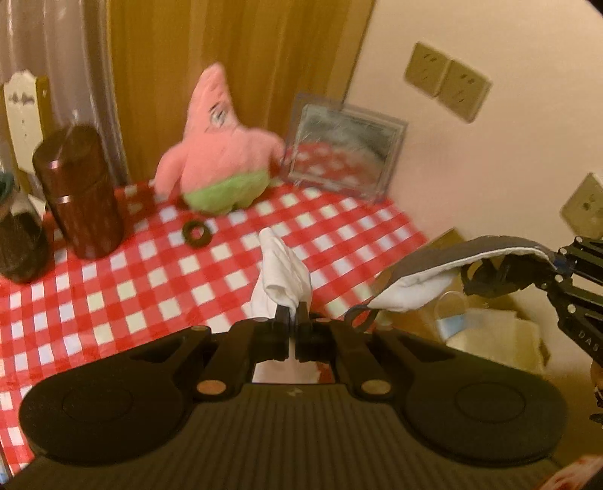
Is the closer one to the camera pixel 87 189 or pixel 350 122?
pixel 87 189

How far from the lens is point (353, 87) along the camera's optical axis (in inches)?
22.72

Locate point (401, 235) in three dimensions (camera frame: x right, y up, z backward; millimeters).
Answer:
(208, 6, -517)

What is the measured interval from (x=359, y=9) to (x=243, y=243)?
51.9 cm

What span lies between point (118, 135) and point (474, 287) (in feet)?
1.79

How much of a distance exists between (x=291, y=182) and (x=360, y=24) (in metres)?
0.38

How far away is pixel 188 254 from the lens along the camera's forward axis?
0.41m

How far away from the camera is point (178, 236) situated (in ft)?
1.40

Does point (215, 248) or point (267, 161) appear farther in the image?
point (267, 161)

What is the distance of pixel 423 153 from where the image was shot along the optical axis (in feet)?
1.59

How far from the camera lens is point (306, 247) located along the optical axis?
45.9 centimetres

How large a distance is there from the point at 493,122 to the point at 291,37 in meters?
0.38

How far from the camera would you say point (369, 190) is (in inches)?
21.39

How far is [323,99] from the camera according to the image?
0.46m

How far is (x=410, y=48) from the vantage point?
0.41 m

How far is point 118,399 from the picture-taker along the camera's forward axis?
48 mm

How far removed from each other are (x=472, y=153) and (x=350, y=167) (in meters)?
0.23

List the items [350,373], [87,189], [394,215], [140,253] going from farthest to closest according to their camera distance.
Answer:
[394,215]
[140,253]
[87,189]
[350,373]

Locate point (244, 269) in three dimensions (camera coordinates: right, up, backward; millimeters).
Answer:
(-75, -46, -413)

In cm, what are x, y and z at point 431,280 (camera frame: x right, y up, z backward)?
(9.7, -3.0, -18.0)

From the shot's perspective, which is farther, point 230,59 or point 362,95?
point 362,95

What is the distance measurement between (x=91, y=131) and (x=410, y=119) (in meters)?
0.54

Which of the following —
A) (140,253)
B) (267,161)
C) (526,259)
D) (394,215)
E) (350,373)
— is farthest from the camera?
(394,215)
